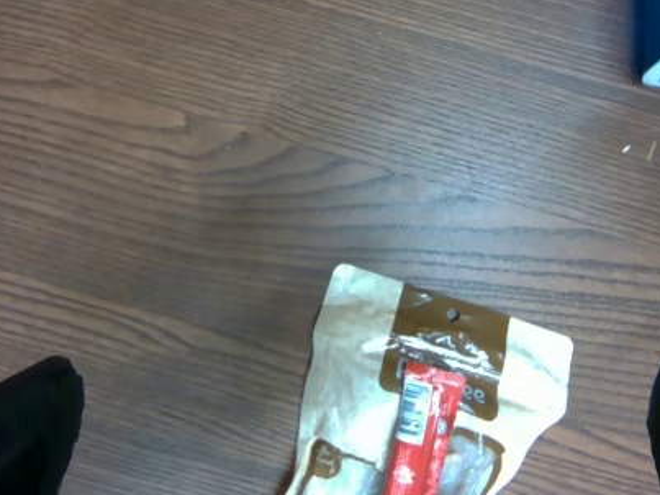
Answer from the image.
Compared with the jaws, is the white barcode label at (415, 389) on the left or the right?
Right, that's it.
For the PanTree snack pouch at (390, 323), what's the left/right correction for the gripper, in mm?
Estimate: 20 mm right.
How far forward until the jaws are level with the PanTree snack pouch at (390, 323), in mm?
190 mm forward.
